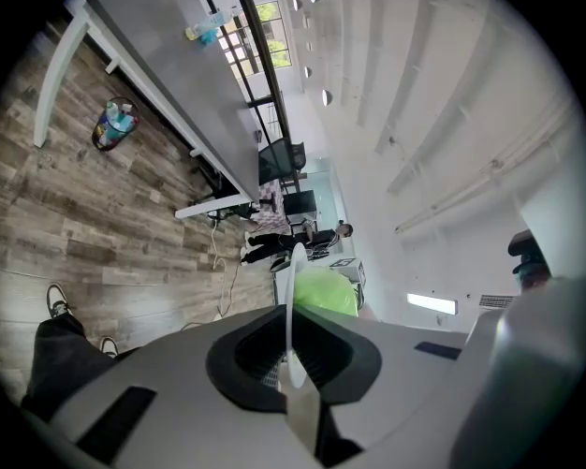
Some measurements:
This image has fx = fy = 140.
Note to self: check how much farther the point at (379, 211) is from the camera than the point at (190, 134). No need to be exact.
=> About 3.2 metres.
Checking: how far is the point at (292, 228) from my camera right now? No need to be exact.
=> About 2.2 metres.
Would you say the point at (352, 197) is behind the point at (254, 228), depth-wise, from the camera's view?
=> Yes.
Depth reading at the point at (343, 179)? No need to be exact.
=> About 4.0 metres.
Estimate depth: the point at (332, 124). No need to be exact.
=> About 4.0 metres.
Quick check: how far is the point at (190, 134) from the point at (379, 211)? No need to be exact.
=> About 4.2 metres.
